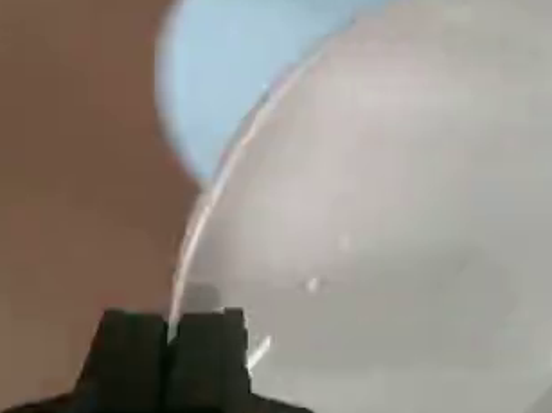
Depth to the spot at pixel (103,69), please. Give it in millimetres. 420 millimetres
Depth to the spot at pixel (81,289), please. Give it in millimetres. 504 millimetres
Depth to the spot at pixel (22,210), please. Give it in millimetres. 493 millimetres
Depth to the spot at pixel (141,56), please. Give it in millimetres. 407 millimetres
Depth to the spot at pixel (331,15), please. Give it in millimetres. 329 millimetres
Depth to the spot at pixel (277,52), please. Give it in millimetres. 348 millimetres
